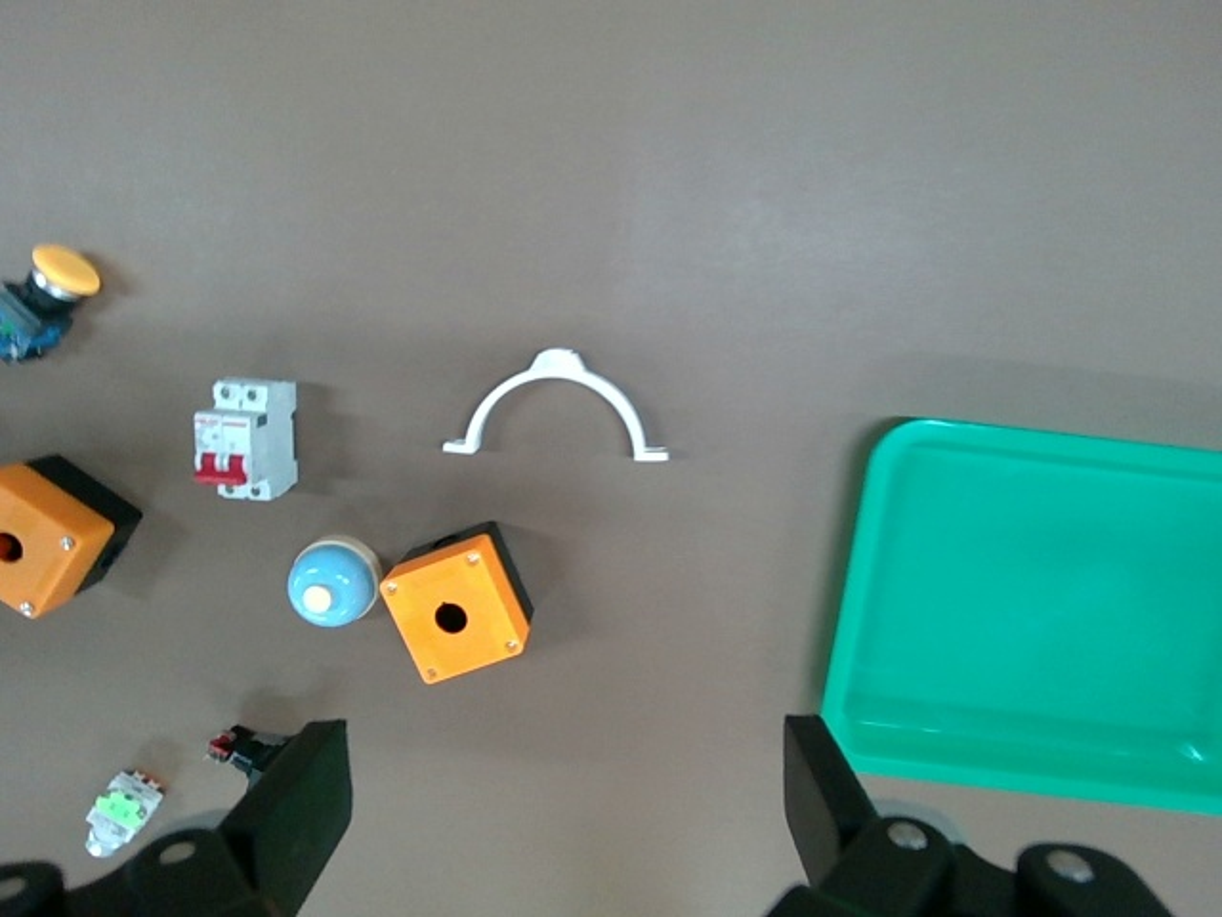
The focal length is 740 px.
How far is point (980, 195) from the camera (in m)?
0.470
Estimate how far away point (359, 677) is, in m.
0.565
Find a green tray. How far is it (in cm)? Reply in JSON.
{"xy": [1028, 631], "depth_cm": 53.5}
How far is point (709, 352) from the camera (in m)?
0.499
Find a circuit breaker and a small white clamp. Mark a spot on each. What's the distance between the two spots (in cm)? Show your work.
Circuit breaker: pixel (243, 438), depth: about 45.8 cm
Small white clamp: pixel (554, 363), depth: about 49.1 cm
Difference in the image plane: about 19.8 cm
Depth difference = 49.1 - 45.8 = 3.3 cm
Total distance = sqrt(difference in the image plane^2 + depth difference^2) = sqrt(19.8^2 + 3.3^2) = 20.1 cm
